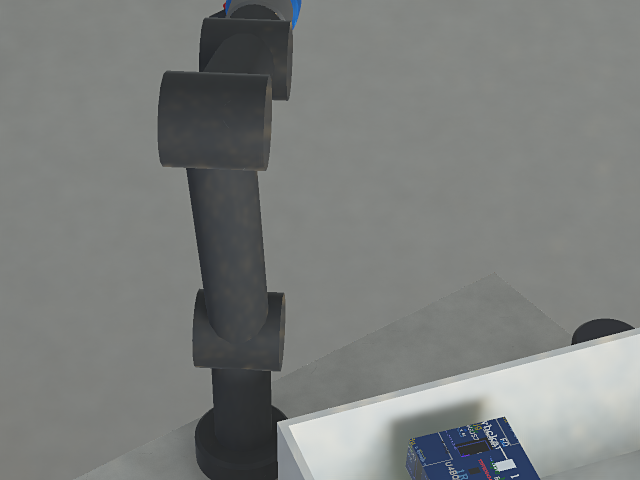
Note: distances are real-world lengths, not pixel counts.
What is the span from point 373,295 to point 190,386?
42.9cm

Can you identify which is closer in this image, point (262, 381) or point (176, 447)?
point (262, 381)

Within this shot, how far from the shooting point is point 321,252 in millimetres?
3284

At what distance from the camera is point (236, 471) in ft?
5.172

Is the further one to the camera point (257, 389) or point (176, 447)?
point (176, 447)

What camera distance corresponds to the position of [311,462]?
147.0cm

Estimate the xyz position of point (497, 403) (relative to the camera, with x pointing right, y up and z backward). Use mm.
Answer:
(166, -153, -1512)

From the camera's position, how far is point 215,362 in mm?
1504

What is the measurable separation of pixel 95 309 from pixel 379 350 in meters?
1.483

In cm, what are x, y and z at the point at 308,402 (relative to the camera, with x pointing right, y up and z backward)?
(-1.2, -17.0, -169.0)

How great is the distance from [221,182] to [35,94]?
8.299 ft

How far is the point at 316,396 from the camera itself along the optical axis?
1.697m

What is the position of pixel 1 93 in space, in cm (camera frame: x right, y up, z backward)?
(-73.3, 33.7, -372.0)

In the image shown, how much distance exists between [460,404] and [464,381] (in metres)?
0.029

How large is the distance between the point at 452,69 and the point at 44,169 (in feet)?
3.253

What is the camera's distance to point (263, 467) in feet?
5.181

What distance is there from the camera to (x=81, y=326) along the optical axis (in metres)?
3.109

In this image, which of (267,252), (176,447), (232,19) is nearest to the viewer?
(232,19)

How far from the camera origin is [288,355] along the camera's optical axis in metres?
3.049

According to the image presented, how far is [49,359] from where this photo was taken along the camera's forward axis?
303.8cm

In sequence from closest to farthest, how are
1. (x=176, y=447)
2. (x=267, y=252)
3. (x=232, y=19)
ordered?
(x=232, y=19), (x=176, y=447), (x=267, y=252)

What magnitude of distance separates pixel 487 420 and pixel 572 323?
1634 millimetres
